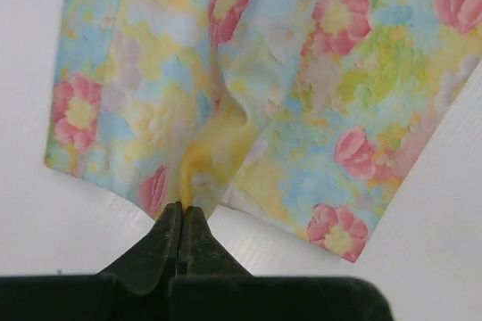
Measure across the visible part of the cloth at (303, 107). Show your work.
Real size ≈ 26.5 cm
Edge pixels: (53, 107), (447, 107)
Apparent size = 447 − 53 = 394 px
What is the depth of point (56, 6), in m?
0.225
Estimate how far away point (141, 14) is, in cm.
20.9
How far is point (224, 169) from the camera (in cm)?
18.0
